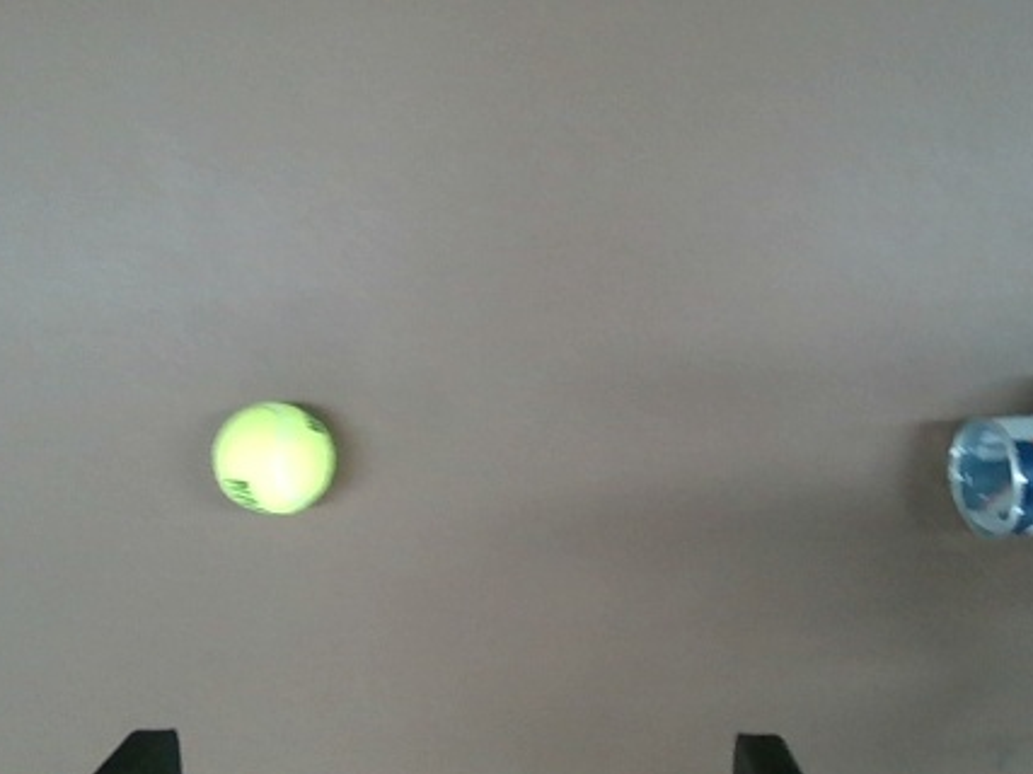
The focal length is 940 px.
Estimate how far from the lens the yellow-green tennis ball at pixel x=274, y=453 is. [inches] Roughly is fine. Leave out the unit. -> 22
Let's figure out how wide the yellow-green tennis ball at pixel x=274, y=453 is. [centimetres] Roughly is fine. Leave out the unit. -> 7
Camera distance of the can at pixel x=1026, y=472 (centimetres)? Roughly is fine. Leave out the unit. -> 56
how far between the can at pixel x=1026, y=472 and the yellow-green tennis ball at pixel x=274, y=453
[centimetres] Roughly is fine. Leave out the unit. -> 45
